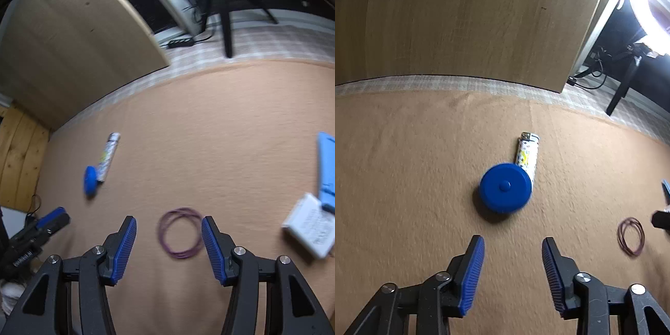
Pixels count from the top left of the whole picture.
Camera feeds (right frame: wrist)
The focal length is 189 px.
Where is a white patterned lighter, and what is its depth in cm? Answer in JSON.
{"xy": [527, 156], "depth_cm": 21.0}
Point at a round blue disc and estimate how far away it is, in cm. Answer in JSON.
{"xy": [505, 191], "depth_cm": 17.5}
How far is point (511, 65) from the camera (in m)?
0.271
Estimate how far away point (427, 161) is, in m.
0.187
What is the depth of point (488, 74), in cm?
28.0
